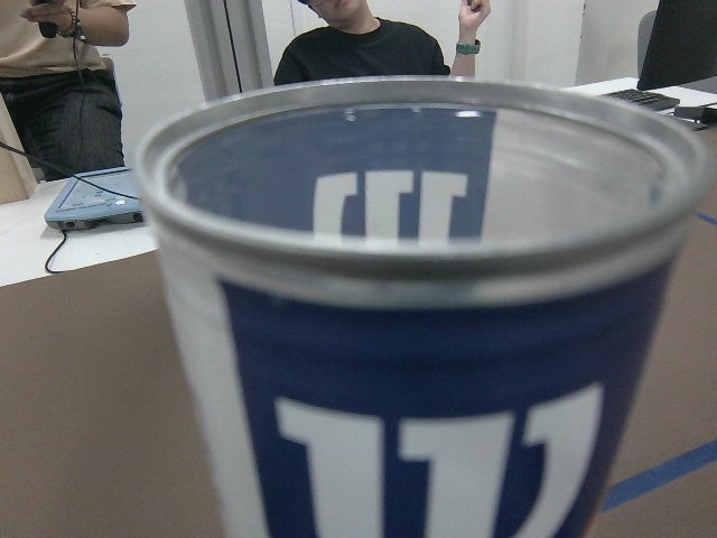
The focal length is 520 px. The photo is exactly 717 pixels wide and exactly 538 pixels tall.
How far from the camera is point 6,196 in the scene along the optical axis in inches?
39.59

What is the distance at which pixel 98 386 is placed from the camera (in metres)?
0.360

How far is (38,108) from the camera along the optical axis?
1.267 metres

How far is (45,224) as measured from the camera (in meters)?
0.897

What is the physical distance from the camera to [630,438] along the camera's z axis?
28.7 centimetres

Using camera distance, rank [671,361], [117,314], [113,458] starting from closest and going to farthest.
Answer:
[113,458], [671,361], [117,314]

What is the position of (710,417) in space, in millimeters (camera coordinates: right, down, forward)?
(201, 84, 295)

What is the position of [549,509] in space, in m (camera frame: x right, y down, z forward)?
(0.063, 0.078, 0.170)

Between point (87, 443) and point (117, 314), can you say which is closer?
point (87, 443)

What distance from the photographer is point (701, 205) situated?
51.8cm

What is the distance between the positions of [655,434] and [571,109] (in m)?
0.187

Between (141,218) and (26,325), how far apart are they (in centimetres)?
45.3

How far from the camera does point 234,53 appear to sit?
453mm

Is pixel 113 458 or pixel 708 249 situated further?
pixel 708 249

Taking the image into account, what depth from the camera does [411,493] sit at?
14.4 cm

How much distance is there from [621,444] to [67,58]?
5.030ft

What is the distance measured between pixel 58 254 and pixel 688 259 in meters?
0.811

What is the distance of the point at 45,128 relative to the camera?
1.238 metres

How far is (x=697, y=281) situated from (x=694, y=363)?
0.349 ft

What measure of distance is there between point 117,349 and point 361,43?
1.265 m

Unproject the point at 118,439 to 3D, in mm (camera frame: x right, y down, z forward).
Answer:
(-146, 103, 316)

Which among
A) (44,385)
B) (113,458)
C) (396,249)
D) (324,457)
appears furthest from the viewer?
(44,385)

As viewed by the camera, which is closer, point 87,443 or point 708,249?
point 87,443
